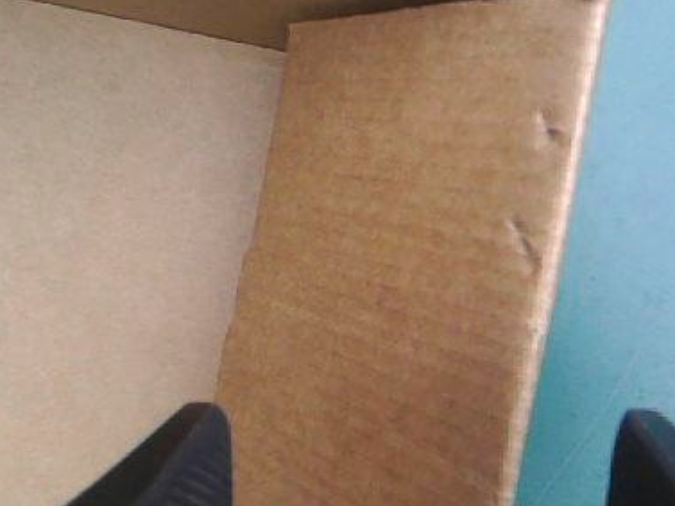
Out of the side wall at x=396, y=353 and point x=126, y=354, the one further from the camera is point x=126, y=354.
The distance from the side wall at x=396, y=353 to point x=126, y=354 is 11.9 cm.
The depth offset of point x=641, y=188 relative to point x=545, y=13 is 9.5 cm.
